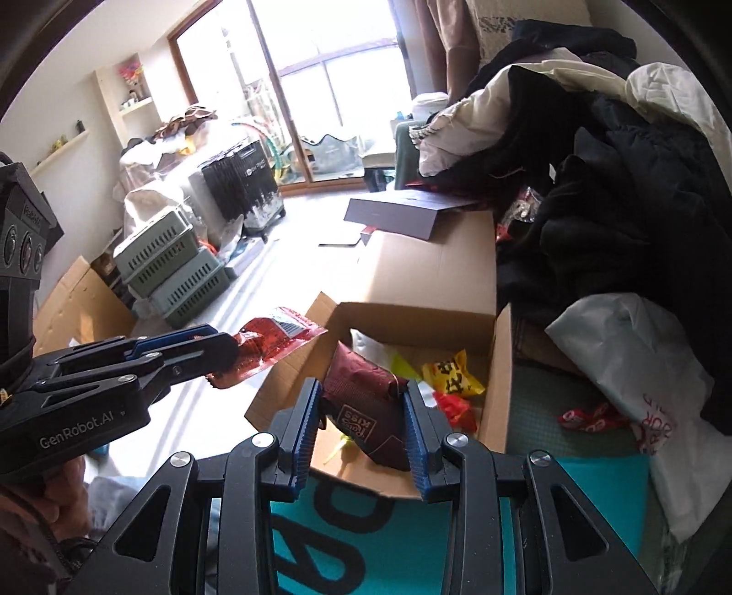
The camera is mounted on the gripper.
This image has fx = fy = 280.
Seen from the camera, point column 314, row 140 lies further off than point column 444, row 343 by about 76.1 inches.
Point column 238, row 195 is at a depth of 60.2 inches.
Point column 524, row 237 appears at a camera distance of 13.2 inches.
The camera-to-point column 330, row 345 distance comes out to 16.3 inches.
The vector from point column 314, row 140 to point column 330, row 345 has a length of 102.9 inches.
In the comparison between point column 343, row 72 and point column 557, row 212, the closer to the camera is point column 557, row 212.
